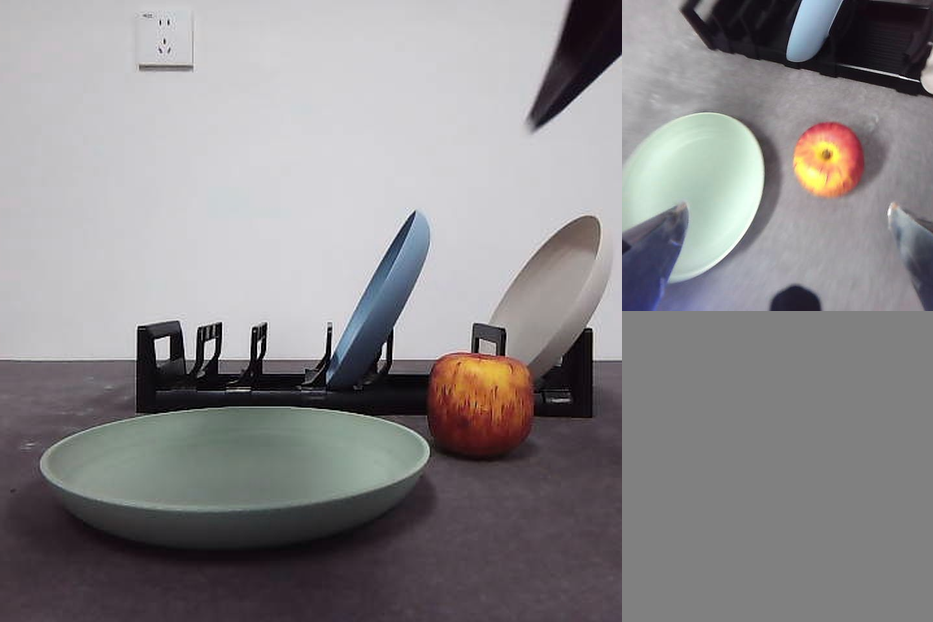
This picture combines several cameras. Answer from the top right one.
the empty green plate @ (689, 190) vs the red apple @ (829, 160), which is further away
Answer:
The empty green plate
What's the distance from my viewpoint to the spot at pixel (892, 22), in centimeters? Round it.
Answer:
37cm
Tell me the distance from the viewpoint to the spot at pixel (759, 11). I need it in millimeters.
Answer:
392mm
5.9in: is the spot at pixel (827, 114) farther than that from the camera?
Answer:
Yes
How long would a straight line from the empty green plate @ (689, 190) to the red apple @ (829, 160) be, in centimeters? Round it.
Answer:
20cm
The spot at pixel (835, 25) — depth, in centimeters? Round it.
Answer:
31cm
